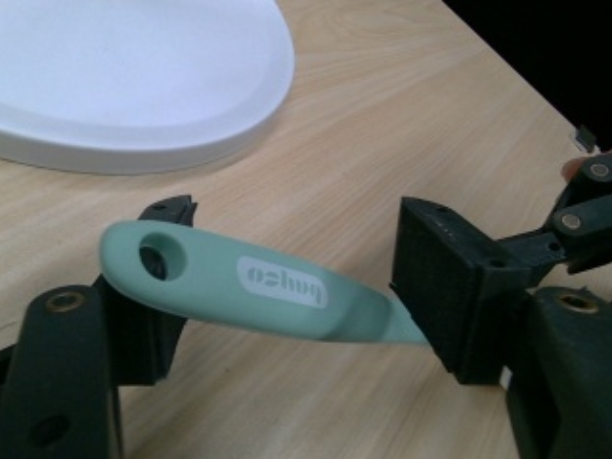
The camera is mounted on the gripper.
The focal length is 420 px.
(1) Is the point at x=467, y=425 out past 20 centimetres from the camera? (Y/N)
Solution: N
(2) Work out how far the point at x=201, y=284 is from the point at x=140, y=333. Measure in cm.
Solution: 1.5
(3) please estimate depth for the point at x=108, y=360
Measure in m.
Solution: 0.058
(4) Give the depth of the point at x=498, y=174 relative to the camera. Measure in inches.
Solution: 11.6
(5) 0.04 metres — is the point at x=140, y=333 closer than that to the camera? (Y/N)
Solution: N
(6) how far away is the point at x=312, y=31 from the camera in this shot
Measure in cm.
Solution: 27.0
